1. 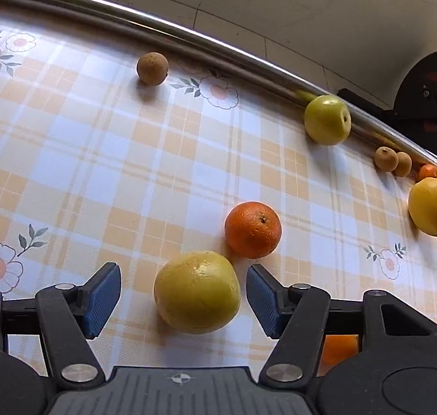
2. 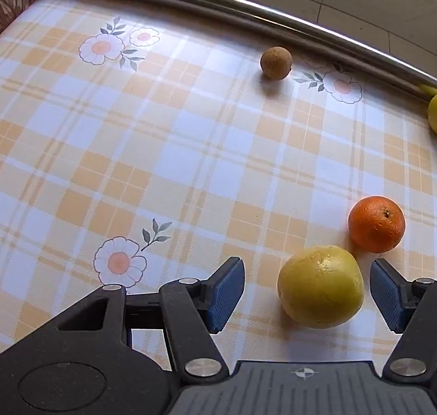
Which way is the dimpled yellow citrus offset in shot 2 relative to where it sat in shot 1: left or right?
right
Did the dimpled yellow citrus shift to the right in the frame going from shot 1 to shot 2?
yes
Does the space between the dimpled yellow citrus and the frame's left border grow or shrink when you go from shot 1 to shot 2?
grow
